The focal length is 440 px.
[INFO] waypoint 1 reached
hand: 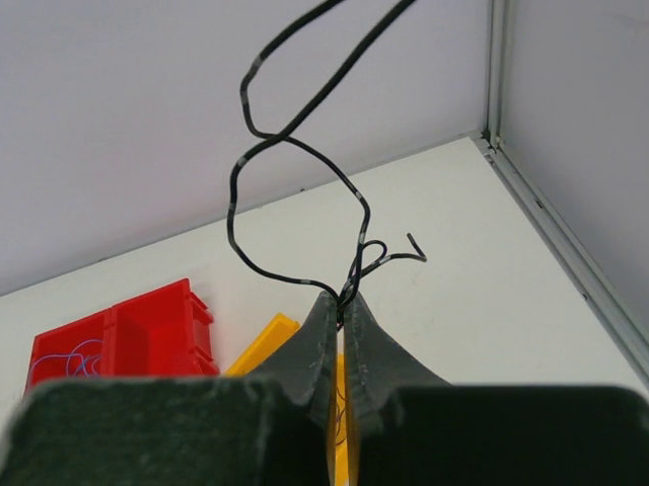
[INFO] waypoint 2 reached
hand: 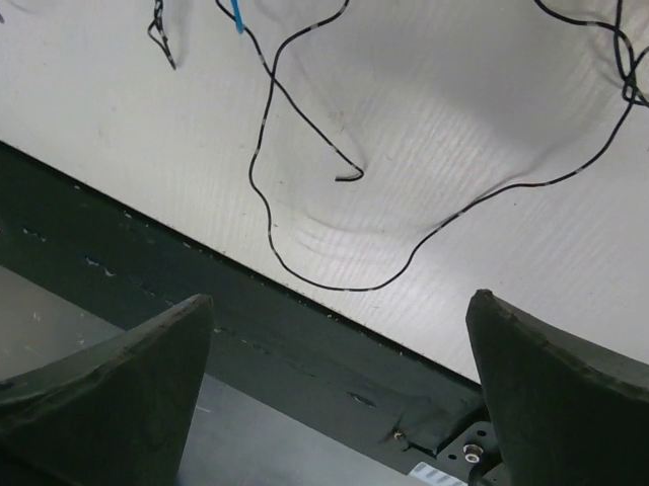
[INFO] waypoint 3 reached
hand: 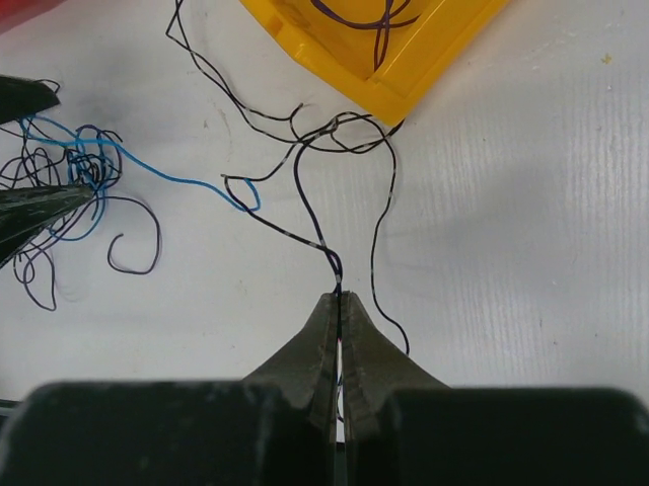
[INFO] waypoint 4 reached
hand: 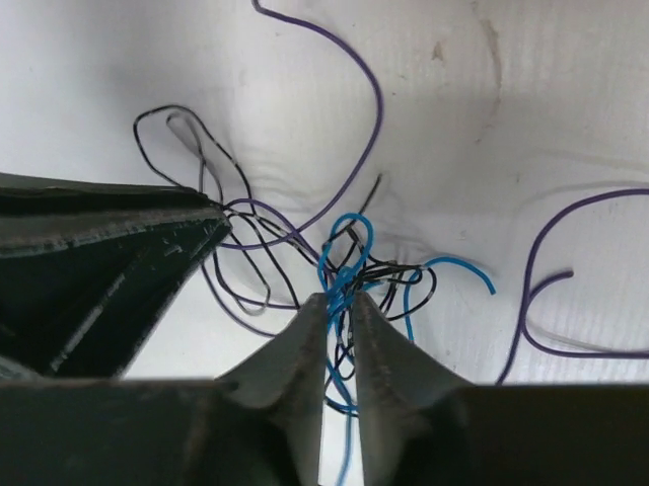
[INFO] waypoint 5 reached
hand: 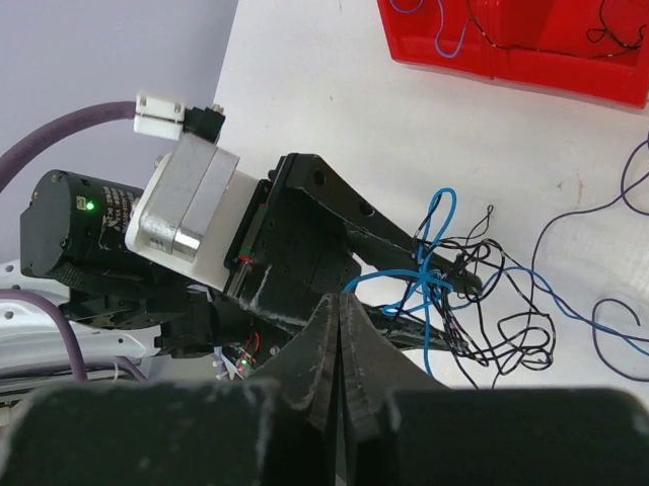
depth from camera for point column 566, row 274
Approximately 34.5 cm.
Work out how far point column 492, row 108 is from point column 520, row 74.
Approximately 5.6 cm.
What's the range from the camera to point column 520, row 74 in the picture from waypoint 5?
Approximately 34.4 cm.
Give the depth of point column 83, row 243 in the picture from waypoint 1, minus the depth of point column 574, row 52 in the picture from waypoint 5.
46.0 cm.
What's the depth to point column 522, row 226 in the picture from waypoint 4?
Approximately 14.1 cm.
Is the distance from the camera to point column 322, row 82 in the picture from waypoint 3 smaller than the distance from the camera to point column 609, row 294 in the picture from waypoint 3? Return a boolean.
False
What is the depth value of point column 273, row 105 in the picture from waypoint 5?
Approximately 62.5 cm.
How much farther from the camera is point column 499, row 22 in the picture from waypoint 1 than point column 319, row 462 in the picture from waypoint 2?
26.5 cm.
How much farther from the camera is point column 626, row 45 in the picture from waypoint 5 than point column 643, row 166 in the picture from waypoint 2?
14.5 cm.
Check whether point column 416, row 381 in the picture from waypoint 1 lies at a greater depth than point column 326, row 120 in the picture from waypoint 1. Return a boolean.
False
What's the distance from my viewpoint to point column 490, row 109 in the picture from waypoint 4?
Approximately 13.2 cm.
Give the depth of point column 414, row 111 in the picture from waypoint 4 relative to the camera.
Approximately 14.4 cm.
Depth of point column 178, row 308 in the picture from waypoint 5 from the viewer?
Approximately 32.1 cm.
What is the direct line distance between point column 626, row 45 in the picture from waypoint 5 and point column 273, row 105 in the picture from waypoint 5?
Approximately 43.1 cm.
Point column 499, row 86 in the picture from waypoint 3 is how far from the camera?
Approximately 22.6 cm.
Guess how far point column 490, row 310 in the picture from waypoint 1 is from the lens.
Approximately 57.5 cm.
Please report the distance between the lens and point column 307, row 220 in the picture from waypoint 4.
Approximately 18.4 cm.
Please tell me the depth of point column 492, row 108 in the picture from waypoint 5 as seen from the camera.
Approximately 39.9 cm.
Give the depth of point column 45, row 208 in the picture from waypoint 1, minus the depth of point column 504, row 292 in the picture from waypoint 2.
50.7 cm.
